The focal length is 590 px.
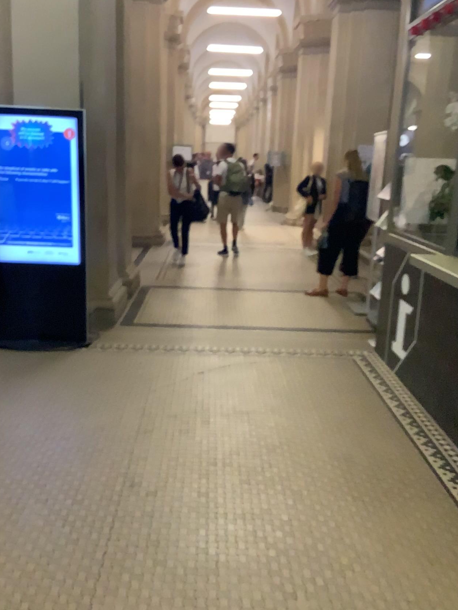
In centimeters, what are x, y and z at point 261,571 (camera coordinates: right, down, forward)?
(12, 99, 222)

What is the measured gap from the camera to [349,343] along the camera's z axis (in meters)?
4.95

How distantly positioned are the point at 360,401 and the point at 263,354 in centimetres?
101

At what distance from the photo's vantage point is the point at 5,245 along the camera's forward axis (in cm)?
455

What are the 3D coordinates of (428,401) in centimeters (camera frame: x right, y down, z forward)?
(121, 59, 362)

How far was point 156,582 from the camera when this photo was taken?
2.14m

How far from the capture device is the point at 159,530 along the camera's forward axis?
8.00ft

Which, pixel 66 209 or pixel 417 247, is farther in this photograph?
pixel 66 209

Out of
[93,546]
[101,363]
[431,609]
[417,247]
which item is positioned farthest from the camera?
[101,363]

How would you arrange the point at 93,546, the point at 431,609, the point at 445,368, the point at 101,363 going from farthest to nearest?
the point at 101,363
the point at 445,368
the point at 93,546
the point at 431,609

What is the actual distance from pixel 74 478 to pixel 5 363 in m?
1.76

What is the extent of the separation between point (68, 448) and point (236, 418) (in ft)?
3.20

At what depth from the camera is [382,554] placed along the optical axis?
2.34 m

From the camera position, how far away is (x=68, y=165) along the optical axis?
14.7 feet

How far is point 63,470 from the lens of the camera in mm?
2859

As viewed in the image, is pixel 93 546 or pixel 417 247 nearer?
pixel 93 546

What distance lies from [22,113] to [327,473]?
336cm

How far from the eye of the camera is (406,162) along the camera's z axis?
15.4ft

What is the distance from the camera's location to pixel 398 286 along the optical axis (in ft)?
13.7

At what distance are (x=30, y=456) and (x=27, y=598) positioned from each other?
1005 millimetres

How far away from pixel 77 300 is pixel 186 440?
73.3 inches

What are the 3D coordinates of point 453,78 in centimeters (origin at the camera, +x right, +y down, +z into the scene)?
(145, -147, 380)
